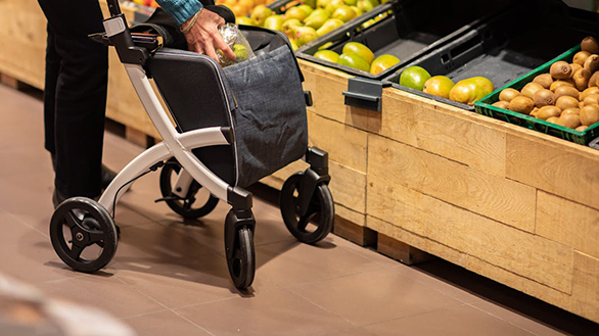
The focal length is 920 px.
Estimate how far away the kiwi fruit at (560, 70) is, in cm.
285.0
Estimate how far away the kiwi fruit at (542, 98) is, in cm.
275.2
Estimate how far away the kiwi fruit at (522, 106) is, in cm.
274.2
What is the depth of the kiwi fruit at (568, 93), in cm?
277.5
